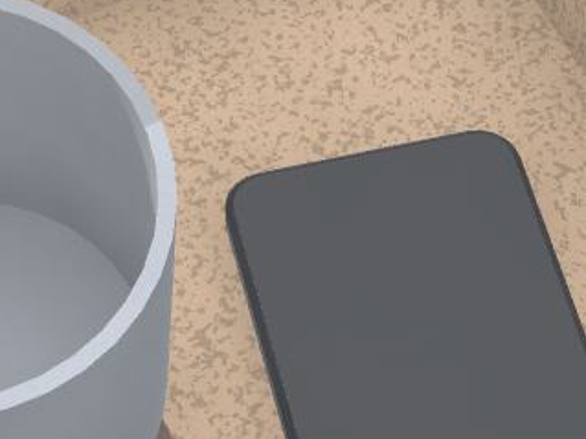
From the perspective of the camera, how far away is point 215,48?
0.56m

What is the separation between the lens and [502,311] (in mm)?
509

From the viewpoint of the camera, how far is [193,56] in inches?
21.87

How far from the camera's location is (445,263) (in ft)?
1.69

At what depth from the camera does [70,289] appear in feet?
1.44

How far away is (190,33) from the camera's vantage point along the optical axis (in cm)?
55.9

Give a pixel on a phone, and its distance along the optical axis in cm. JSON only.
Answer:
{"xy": [456, 436], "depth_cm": 49.2}

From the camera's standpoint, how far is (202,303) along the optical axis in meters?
0.52

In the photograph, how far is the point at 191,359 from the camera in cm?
51.0
